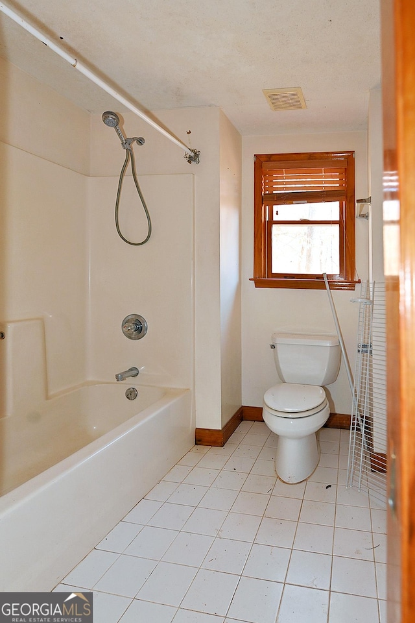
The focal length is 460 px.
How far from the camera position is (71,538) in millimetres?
1790

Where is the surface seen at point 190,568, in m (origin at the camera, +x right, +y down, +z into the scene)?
(-0.07, 1.01, 1.80)

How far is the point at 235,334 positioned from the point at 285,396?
0.90 metres

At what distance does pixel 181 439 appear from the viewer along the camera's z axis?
2.90m

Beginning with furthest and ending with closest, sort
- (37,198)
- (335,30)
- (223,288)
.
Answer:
(223,288)
(37,198)
(335,30)

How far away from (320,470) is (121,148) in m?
2.42

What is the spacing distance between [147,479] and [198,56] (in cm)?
218

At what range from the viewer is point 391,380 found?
23.8 inches

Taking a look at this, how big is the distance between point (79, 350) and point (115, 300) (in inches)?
16.2

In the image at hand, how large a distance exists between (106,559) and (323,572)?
2.81ft

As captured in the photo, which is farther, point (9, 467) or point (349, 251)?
point (349, 251)

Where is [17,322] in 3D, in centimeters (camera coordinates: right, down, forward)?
(-101, 6, 243)

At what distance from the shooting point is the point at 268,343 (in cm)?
361

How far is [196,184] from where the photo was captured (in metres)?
3.02

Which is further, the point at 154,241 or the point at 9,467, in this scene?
the point at 154,241

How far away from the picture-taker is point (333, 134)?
343cm

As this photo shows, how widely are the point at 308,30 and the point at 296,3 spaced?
0.74ft

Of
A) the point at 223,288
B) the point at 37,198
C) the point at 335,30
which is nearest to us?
the point at 335,30

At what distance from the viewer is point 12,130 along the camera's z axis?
7.90 ft

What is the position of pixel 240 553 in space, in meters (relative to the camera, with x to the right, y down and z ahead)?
(0.14, 1.00, 1.91)

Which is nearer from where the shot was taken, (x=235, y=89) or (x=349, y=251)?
(x=235, y=89)

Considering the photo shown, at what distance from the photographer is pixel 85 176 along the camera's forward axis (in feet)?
10.2

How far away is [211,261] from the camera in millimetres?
3014
